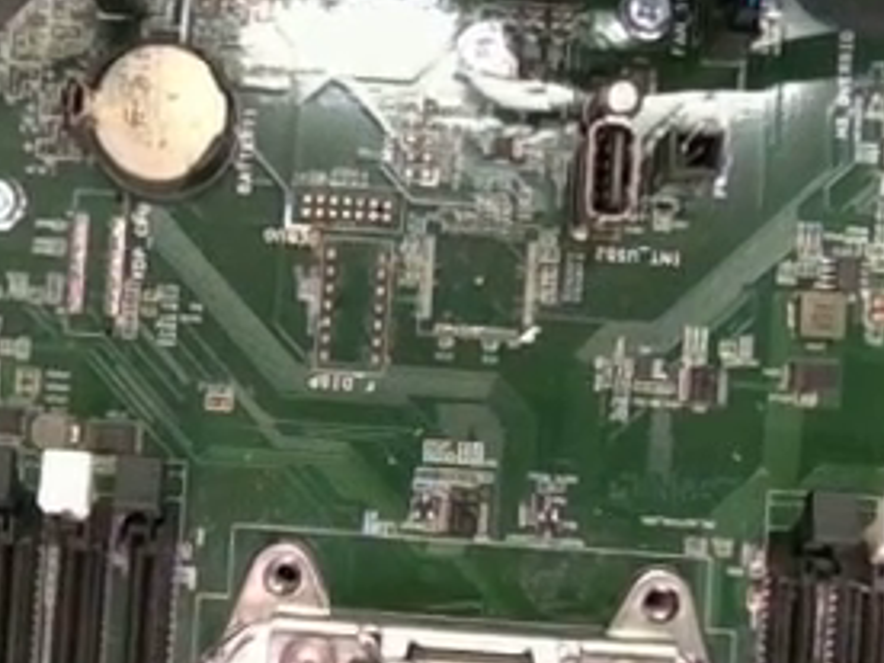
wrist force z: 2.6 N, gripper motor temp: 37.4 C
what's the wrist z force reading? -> The wrist z force reads 2.6 N.
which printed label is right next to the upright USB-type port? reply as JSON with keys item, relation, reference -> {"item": "INT_USB2 label", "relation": "next to", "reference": "upright USB-type port"}
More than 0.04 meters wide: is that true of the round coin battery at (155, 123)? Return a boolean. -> False
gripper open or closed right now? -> Can't tell, no clear view of it
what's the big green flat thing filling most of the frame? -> It's a printed circuit board, covered in small electronic components.
